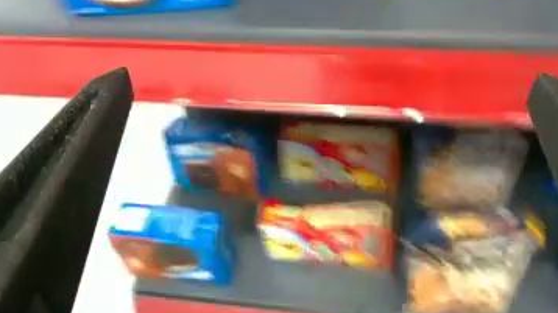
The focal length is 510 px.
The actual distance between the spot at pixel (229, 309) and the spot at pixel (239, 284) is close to 3.2 centimetres.
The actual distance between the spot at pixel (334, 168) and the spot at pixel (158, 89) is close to 39.4 centimetres.
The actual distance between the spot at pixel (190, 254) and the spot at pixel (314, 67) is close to 37.5 centimetres.
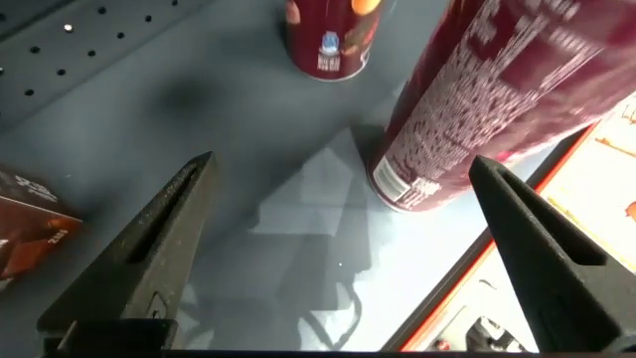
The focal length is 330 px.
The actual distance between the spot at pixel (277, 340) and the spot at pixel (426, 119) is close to 15.8 centimetres.
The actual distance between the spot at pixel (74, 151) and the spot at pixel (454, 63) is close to 24.9 centimetres.
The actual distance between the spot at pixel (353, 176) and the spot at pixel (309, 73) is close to 9.0 centimetres.
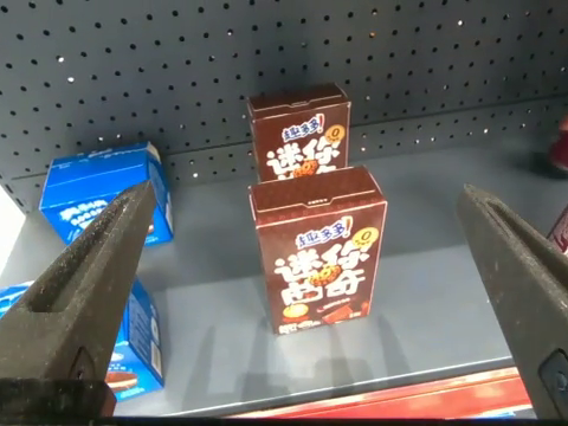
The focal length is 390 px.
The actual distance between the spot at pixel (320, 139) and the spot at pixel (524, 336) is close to 35.5 centimetres.
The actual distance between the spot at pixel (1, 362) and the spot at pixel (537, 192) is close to 53.6 centimetres.
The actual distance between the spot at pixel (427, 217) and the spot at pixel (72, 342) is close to 43.0 centimetres.
